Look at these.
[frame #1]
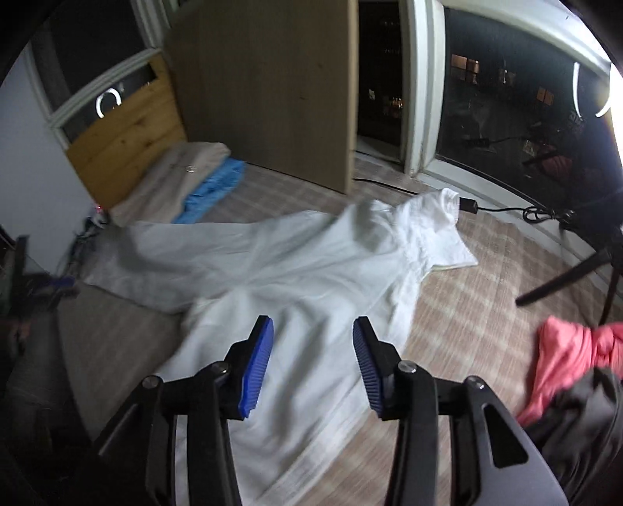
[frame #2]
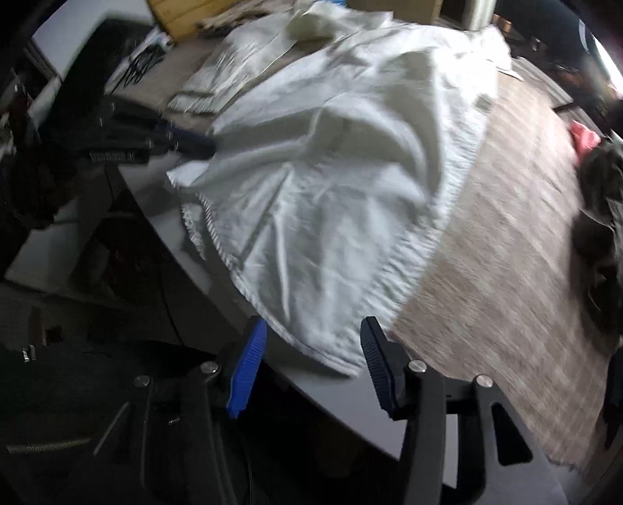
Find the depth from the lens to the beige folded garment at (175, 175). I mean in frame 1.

40.7 cm

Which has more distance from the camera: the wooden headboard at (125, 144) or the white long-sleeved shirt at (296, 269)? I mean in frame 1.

The wooden headboard

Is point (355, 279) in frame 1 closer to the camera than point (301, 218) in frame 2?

No

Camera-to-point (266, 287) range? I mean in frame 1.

27.6 cm

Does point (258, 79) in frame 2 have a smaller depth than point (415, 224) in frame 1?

Yes

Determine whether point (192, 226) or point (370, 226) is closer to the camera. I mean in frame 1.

Point (370, 226)

